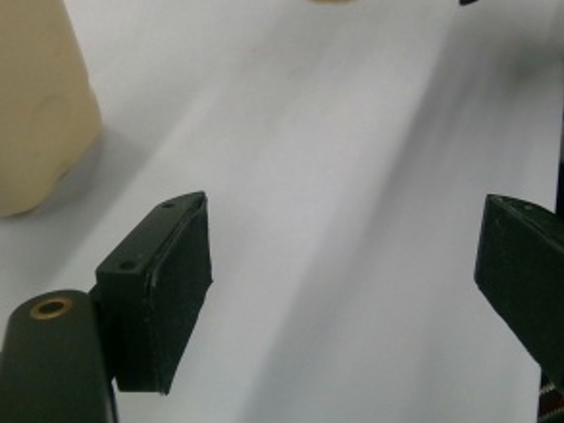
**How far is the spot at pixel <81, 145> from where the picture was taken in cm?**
23.0

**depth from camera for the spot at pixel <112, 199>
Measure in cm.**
23.4

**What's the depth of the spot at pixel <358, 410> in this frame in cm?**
20.0

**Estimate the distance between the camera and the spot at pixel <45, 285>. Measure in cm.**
20.8

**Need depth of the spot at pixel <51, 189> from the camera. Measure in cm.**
22.2

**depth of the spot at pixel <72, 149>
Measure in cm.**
22.3

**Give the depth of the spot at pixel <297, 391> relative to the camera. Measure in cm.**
20.1

